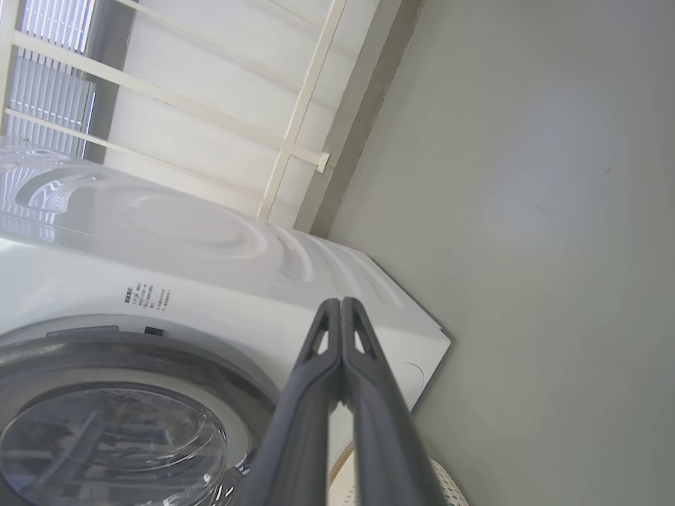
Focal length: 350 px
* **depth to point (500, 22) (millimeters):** 658
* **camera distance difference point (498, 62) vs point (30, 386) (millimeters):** 258
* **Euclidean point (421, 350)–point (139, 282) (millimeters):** 397
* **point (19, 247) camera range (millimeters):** 328
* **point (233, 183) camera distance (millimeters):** 1199
